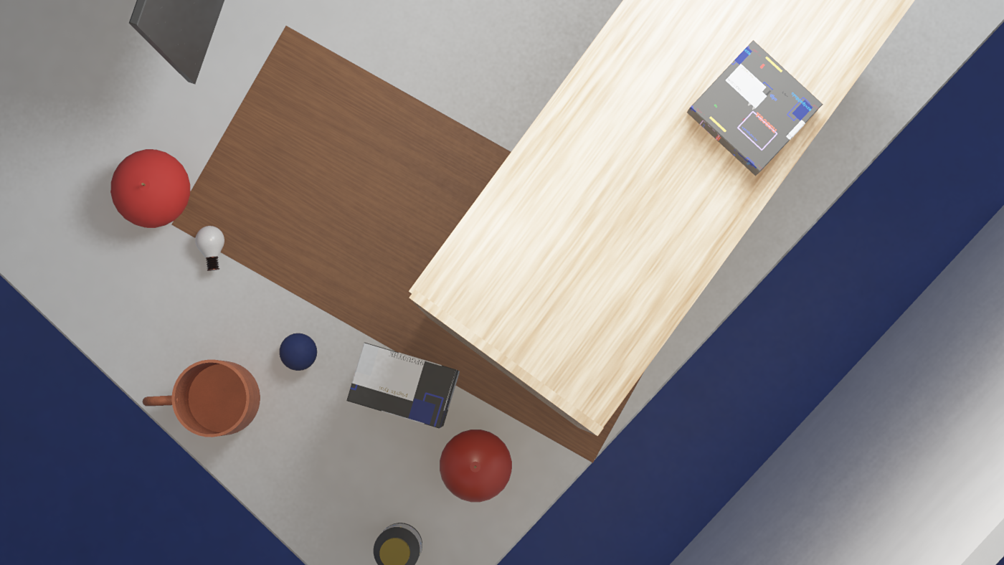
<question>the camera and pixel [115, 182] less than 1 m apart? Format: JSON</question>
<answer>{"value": false}</answer>
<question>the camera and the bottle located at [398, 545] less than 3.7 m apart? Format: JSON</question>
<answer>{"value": true}</answer>
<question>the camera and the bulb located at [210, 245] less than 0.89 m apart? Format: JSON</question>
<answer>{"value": false}</answer>
